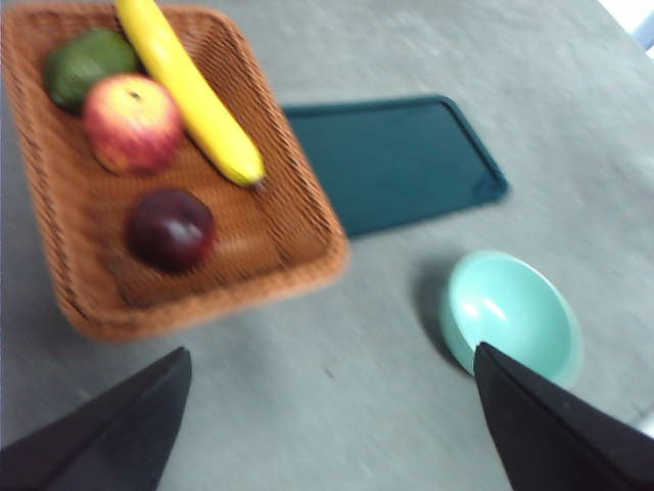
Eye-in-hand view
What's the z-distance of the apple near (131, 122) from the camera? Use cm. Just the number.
33.2

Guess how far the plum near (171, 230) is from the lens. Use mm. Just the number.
314

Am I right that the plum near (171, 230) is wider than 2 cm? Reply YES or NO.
YES

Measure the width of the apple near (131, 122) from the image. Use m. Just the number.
0.067

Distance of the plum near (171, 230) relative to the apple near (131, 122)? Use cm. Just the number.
8.7

